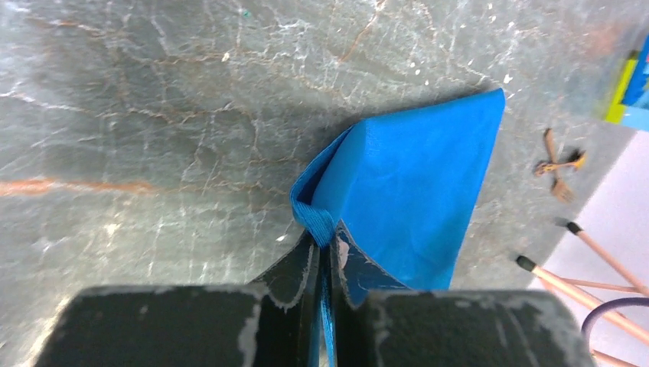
Which one is more distant from the lens: pixel 66,236 or pixel 534,180? pixel 534,180
Which one is more distant from the lens: pixel 161,121 or pixel 335,199? pixel 335,199
Straight-line distance, pixel 335,199 to pixel 106,261 in cm? Leave out the unit. 10.4
In three-dimensional space, how far apart are pixel 69,274 and pixel 66,236 in cm? Leave out the unit. 1.8
Compute the depth of pixel 69,274 in camera coordinates. (in cm) Leave out the unit. 13.4
For this image, determine the depth of pixel 177,117. (in cm) Leave out the unit. 13.3
Please estimate how far pixel 177,117 lies from pixel 161,121. (in cm) Leave out the unit. 0.6
